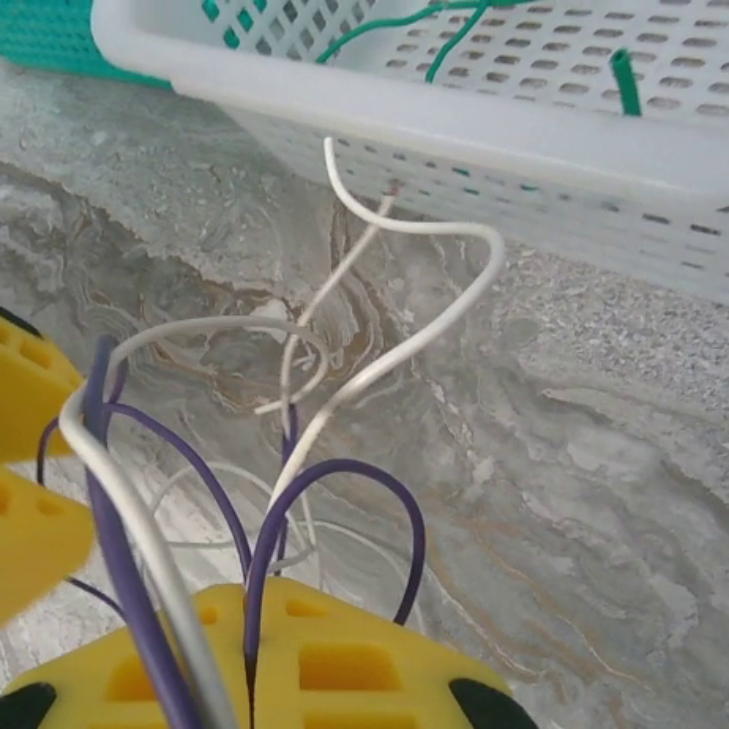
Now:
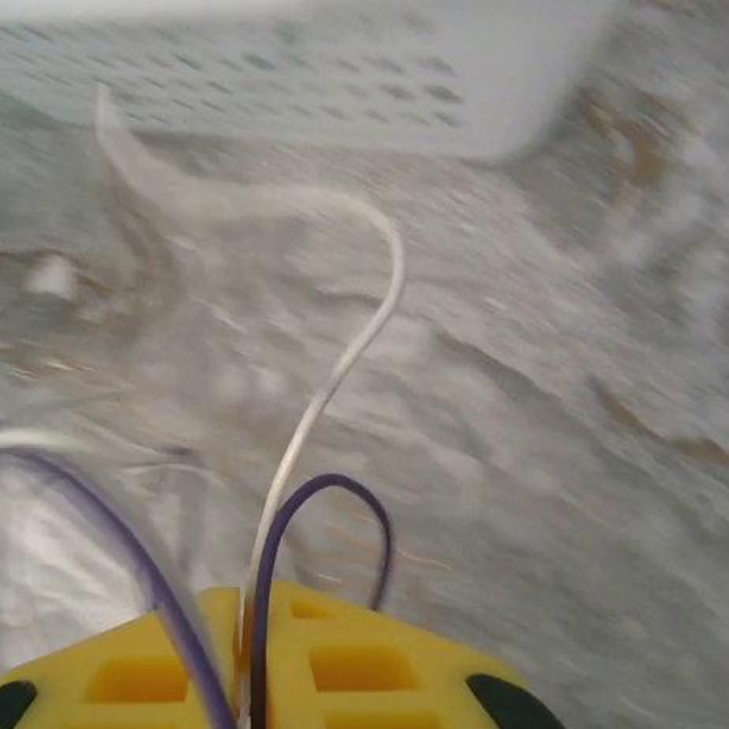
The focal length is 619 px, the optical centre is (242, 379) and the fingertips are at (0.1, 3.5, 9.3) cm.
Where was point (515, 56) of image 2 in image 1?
out of view
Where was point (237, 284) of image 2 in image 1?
[460, 369]
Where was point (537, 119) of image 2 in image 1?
out of view
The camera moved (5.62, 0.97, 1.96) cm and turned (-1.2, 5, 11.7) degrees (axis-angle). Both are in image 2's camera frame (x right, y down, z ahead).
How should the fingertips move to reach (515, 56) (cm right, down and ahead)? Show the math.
Same point in image 1: out of view, so can't triangulate
Depth by eye: about 12.2 cm
Right of the camera: about 5.5 cm
Down from the camera: about -6.5 cm
From the fingertips = (right, down, depth) - fingertips = (5.5, -6.5, 12.2) - (0.1, 3.5, 9.3) = (5.4, -10.0, 2.9) cm
Between the fingers? no
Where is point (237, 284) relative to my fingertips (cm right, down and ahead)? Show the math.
Same point in image 1: (460, 369)
Lens distortion: small
Without the rotation = (460, 369) rotated by (1.2, -5, -11.7) degrees = (394, 319)
Parallax in x = 394 - 237 = 157 px
Pixels from centre = 394 - 242 = 152 px
Depth = (focal length * move right - pixels from centre * move ahead) / parallax = (619 * 5.62 - 152 * 1.96) / 157 = (3478.78 - 297.92) / 157 = 3180.86 / 157 = 20.3 cm
Right of the camera = (x - centre x) * depth / focal length = (237 - 242) * 20.3 / 619 = -0.2 cm
Down from the camera = (y - centre y) * depth / focal length = (284 - 379) * 20.3 / 619 = -3.1 cm
From the fingertips = (right, down, depth) - fingertips = (-0.2, -3.1, 20.3) - (0.1, 3.5, 9.3) = (-0.3, -6.6, 11.0) cm
Between the fingers? no
